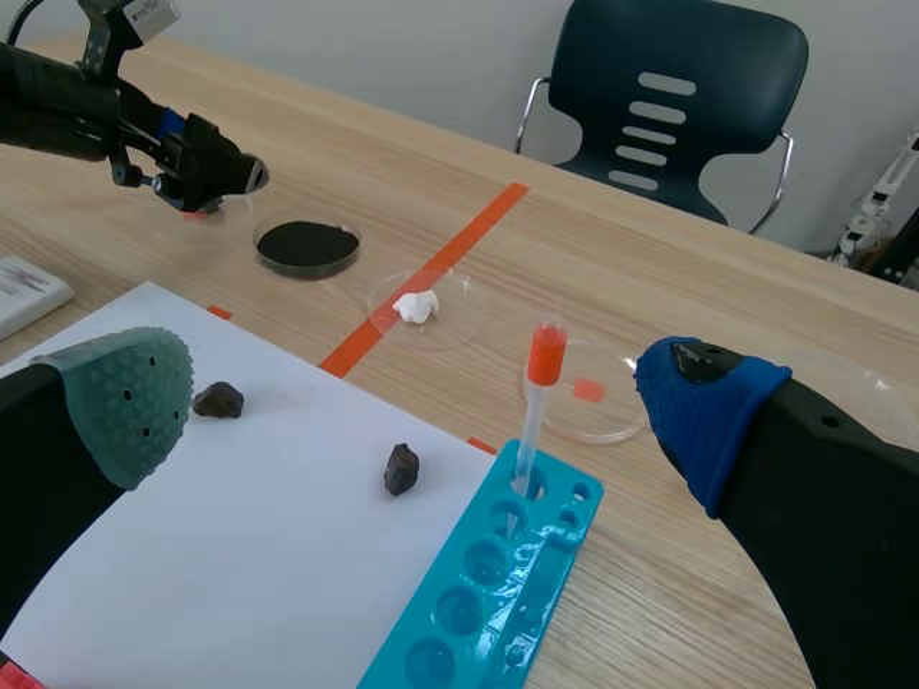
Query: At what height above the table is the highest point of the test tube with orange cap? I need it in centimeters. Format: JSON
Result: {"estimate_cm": 15.7}
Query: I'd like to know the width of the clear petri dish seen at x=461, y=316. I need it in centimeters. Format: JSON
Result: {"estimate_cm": 9.2}
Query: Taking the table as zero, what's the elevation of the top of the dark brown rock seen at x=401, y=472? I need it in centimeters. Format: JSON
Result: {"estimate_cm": 2.0}
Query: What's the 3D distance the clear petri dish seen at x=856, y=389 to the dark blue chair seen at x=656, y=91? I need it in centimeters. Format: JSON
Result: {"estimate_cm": 84.2}
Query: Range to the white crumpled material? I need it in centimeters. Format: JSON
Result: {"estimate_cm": 42.5}
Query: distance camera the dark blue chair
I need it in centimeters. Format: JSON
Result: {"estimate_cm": 108.8}
